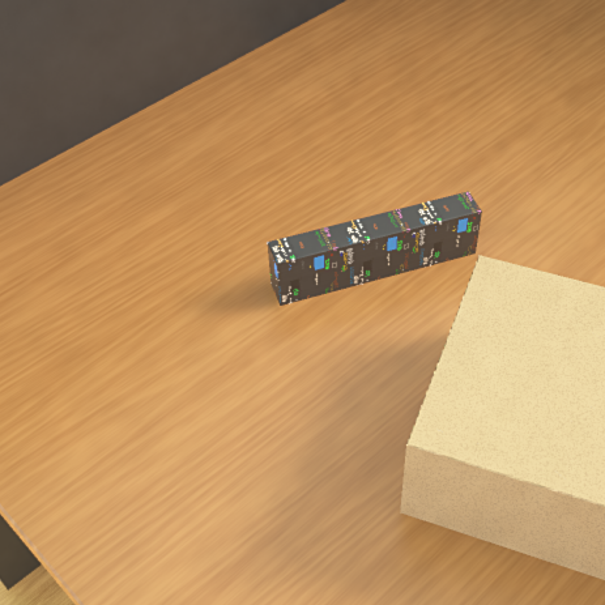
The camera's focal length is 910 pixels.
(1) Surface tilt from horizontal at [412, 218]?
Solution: 0 degrees
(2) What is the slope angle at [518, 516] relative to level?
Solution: 90 degrees
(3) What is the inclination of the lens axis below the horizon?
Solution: 49 degrees
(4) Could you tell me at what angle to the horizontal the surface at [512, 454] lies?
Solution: 0 degrees
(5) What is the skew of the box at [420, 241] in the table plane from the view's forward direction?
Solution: 74 degrees
